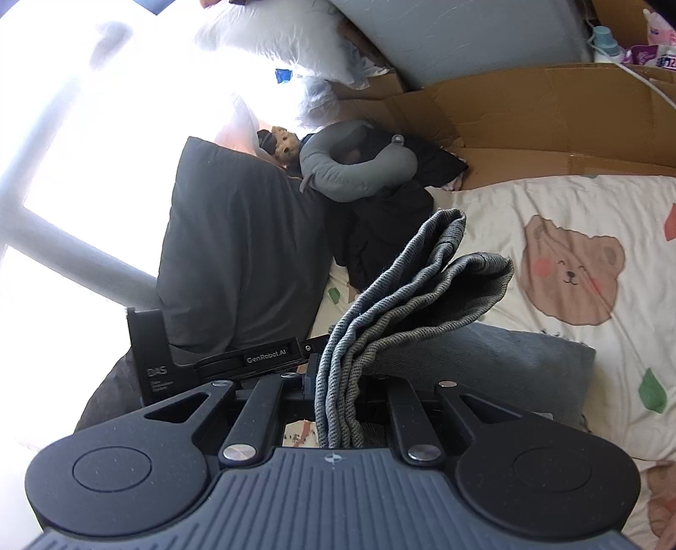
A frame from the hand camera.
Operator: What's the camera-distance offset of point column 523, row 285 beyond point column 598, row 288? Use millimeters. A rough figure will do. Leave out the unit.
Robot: 104
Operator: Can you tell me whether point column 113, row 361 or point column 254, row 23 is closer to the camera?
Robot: point column 254, row 23
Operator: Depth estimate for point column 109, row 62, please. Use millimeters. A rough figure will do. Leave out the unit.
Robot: 490
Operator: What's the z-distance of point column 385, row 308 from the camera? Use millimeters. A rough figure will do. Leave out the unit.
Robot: 93
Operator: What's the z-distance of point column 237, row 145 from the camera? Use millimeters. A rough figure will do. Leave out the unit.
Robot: 731
